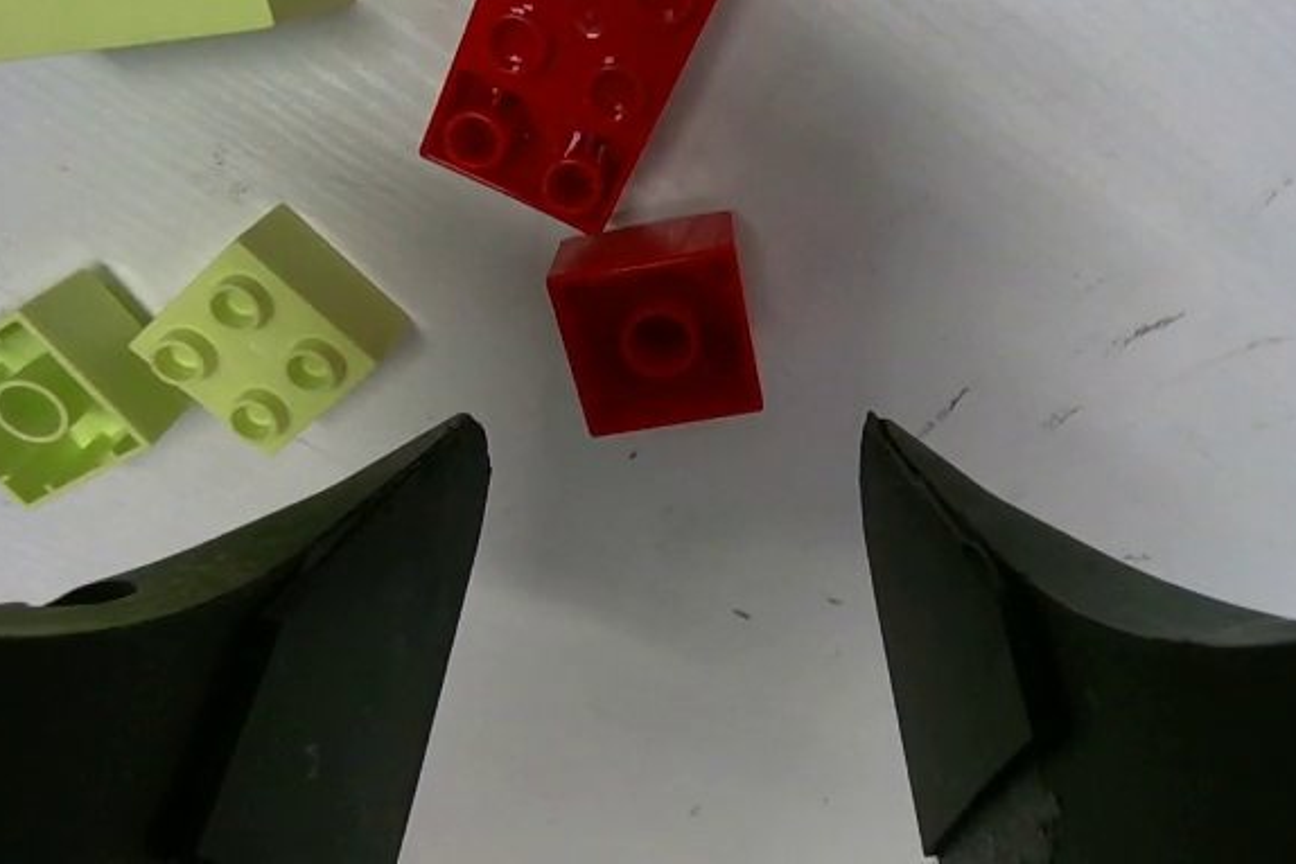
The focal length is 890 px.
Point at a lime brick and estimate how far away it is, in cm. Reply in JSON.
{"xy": [281, 328], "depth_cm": 15.3}
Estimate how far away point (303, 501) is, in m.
0.102
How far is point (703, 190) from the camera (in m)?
0.162
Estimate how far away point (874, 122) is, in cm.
15.7
